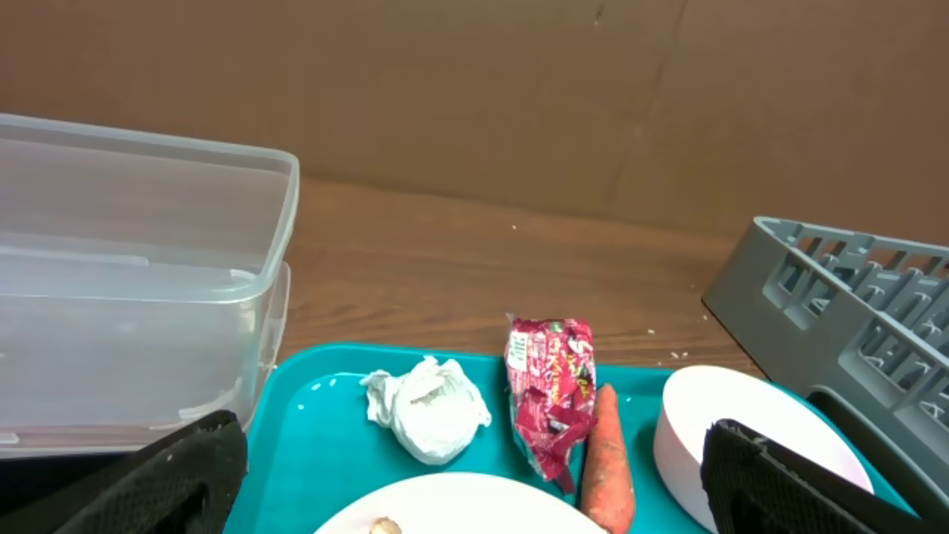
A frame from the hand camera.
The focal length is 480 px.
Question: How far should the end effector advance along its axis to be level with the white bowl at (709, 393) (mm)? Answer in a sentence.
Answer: For the fingertips to be even with the white bowl at (709, 393), the arm must advance 194 millimetres.

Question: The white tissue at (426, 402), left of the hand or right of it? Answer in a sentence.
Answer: Measured against the claw, the white tissue at (426, 402) lies left.

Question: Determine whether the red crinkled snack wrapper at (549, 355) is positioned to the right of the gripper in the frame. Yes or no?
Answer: yes

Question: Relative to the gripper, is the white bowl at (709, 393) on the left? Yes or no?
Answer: no

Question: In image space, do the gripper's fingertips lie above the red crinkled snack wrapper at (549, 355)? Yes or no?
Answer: No.

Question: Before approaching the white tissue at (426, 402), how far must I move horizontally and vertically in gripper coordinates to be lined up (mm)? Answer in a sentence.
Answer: The alignment correction needed for the white tissue at (426, 402) in gripper coordinates is 28 millimetres to the left and 123 millimetres down.

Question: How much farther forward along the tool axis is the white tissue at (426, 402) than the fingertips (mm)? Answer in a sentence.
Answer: Only counting the approach direction, the white tissue at (426, 402) is forward of the fingertip plane by 148 millimetres.

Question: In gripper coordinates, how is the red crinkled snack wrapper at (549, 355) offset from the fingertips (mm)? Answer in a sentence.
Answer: Using the gripper's own axes, the move from the fingertips to the red crinkled snack wrapper at (549, 355) is 53 millimetres to the right, 134 millimetres down and 211 millimetres forward.

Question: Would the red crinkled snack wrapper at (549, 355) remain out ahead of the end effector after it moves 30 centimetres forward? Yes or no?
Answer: no

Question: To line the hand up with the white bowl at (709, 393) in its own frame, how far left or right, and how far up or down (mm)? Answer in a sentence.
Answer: The alignment correction needed for the white bowl at (709, 393) in gripper coordinates is 166 millimetres to the right and 156 millimetres down.

